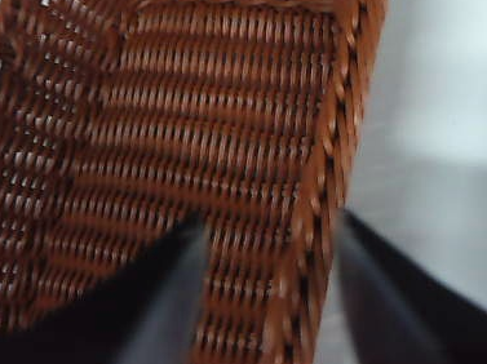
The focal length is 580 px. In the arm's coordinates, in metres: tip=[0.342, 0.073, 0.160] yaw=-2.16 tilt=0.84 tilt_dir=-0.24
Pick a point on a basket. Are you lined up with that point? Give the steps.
Basket: pixel (171, 76)
Spot straight below the gripper: (379, 290)
Offset right in the image ≈ -0.102 m
Offset up in the image ≈ 0.111 m
Image right, in the arm's axes = (cos(yaw), sin(yaw)) = (cos(-2.16), sin(-2.16)) = (-0.556, -0.831)
Image up, in the arm's axes = (-sin(yaw), cos(yaw)) = (0.831, -0.556)
Move = offset right × image right + offset up × image up = -0.102 × (-0.556, -0.831) + 0.111 × (0.831, -0.556) = (0.149, 0.023) m
Target = tip + move = (0.342, 0.073) + (0.149, 0.023) = (0.491, 0.096) m
Distance to move = √(0.149² + 0.023²) = 0.151 m
Lined up (within 0.02 m)? 0.151 ≥ 0.02, so no
